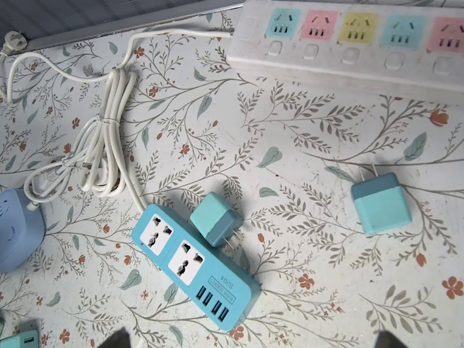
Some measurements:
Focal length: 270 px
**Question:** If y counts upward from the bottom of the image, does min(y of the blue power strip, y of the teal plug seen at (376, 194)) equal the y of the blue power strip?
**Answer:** yes

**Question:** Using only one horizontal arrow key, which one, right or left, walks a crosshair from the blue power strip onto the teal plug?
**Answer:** right

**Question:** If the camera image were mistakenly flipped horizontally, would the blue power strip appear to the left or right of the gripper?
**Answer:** right

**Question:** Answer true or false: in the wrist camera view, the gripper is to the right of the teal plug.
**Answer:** false

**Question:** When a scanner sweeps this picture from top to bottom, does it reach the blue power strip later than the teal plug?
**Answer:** yes

